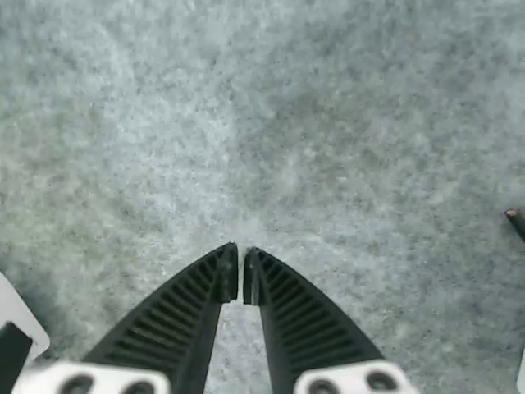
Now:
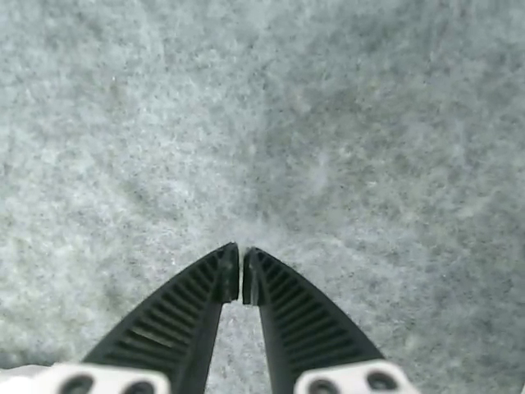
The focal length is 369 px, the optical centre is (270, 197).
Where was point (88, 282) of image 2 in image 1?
[85, 297]
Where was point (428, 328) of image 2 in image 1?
[416, 316]
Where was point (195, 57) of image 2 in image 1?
[163, 78]
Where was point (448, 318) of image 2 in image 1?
[434, 303]
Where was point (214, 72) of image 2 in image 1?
[182, 89]
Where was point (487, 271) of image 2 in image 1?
[467, 254]
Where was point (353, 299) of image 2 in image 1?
[339, 293]
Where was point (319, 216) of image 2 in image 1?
[296, 215]
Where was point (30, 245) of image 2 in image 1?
[30, 266]
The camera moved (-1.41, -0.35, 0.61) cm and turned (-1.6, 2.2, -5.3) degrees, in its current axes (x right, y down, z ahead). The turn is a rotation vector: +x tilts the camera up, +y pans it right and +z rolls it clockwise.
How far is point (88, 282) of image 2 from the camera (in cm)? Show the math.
In image 1: (85, 297)
Lens distortion: small
With the camera's turn undone = (85, 297) rotated by (1.6, -2.2, 5.3) degrees = (60, 270)
Parallax in x = 60 − 88 = -28 px
Pixels from centre = 60 − 270 = -210 px
Depth = (focal length × move right − pixels from centre × move ahead) / parallax = (369 × (-1.41) − (-210) × 0.61) / (-28) = (-520.29 − (-128.1)) / (-28) = -392.19 / (-28) = 14.0 cm
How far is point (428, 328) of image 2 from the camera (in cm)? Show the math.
In image 1: (416, 316)
Lens distortion: small
With the camera's turn undone = (416, 316) rotated by (1.6, -2.2, 5.3) degrees = (388, 315)
Parallax in x = 388 − 428 = -40 px
Pixels from centre = 388 − 270 = 118 px
Depth = (focal length × move right − pixels from centre × move ahead) / parallax = (369 × (-1.41) − 118 × 0.61) / (-40) = (-520.29 − 71.98) / (-40) = -592.27 / (-40) = 14.8 cm
